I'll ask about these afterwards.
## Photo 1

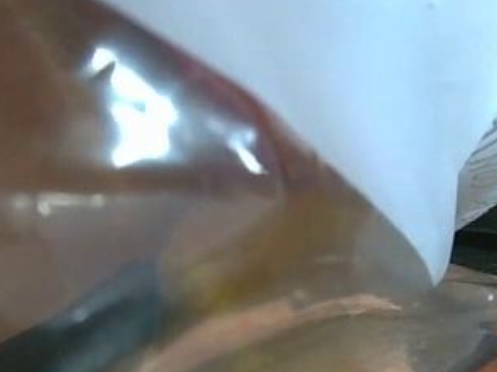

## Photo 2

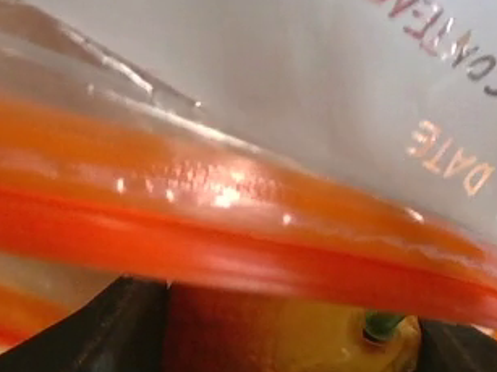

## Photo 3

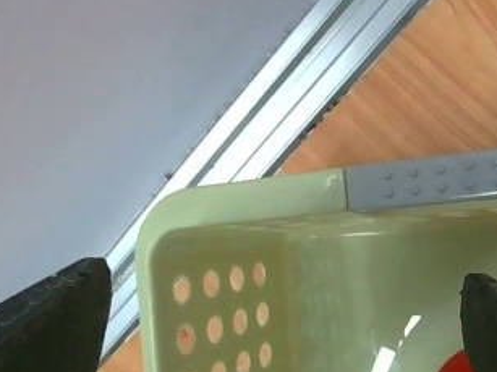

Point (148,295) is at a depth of 7.2 inches.
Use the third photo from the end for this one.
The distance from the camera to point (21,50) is 5.4 inches.
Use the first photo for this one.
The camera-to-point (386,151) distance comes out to 3.7 inches.
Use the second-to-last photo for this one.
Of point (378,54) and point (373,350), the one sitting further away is point (373,350).
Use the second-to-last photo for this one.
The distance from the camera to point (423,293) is 2.9 inches.
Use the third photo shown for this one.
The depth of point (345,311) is 9.5 inches.
